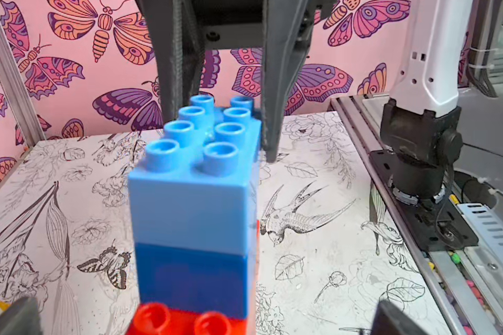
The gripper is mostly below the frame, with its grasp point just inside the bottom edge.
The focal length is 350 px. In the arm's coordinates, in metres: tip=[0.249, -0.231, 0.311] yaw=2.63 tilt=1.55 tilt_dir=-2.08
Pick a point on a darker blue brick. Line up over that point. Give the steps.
Darker blue brick: pixel (193, 279)
Spot straight below the gripper: (207, 317)
Offset right in the image ~ -0.002 m
Offset up in the image ~ 0.001 m
Image right, in the arm's axes = (cos(yaw), sin(yaw)) = (cos(2.63), sin(2.63)) = (-0.872, 0.490)
Image up, in the arm's axes = (-sin(yaw), cos(yaw)) = (-0.490, -0.872)
Move = offset right * image right + offset up * image up = -0.002 * (-0.872, 0.490) + 0.001 * (-0.490, -0.872) = (0.001, -0.002) m
Goal = tip + move = (0.249, -0.231) + (0.001, -0.002) = (0.250, -0.233) m
Length of the move = sqrt(0.001**2 + (-0.002)**2) = 0.002 m
Lined up before the move (within 0.02 m)? 0.002 < 0.02, so yes
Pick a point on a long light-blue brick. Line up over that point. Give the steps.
Long light-blue brick: pixel (193, 203)
Spot straight below the gripper: (207, 317)
Offset right in the image ~ 0.002 m
Offset up in the image ~ 0.007 m
Image right, in the arm's axes = (cos(yaw), sin(yaw)) = (cos(2.63), sin(2.63)) = (-0.872, 0.490)
Image up, in the arm's axes = (-sin(yaw), cos(yaw)) = (-0.490, -0.872)
Move = offset right * image right + offset up * image up = 0.002 * (-0.872, 0.490) + 0.007 * (-0.490, -0.872) = (-0.005, -0.005) m
Goal = tip + move = (0.249, -0.231) + (-0.005, -0.005) = (0.244, -0.236) m
Length of the move = sqrt((-0.005)**2 + (-0.005)**2) = 0.007 m
Lined up before the move (within 0.02 m)? 0.007 < 0.02, so yes
